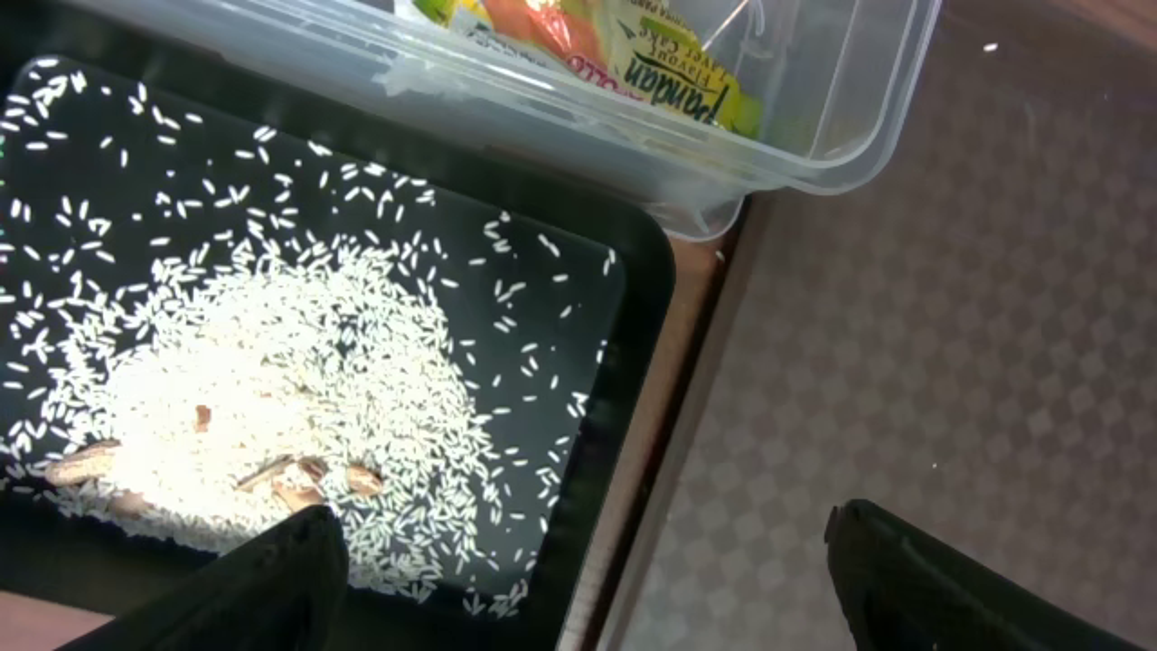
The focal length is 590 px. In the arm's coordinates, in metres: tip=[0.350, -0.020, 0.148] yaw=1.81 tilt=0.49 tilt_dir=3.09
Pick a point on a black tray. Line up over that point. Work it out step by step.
Black tray: at (75, 563)
Going straight down, the gripper lands at: (525, 411)
Gap right in the image ≈ -0.167 m
Gap up in the image ≈ -0.055 m
Image right, in the arm's axes = (cos(yaw), sin(yaw)) = (cos(1.81), sin(1.81)) = (-0.237, 0.972)
Image up, in the arm's axes = (-sin(yaw), cos(yaw)) = (-0.972, -0.237)
Move = gap right × image right + gap up × image up = -0.167 × (-0.237, 0.972) + (-0.055) × (-0.972, -0.237) = (0.093, -0.149) m
New position = tip + move = (0.350, -0.020) + (0.093, -0.149) = (0.443, -0.169) m
Length of the move = √(0.093² + (-0.149)²) = 0.176 m
Lined up already (within 0.02 m)? 0.176 ≥ 0.02, so no
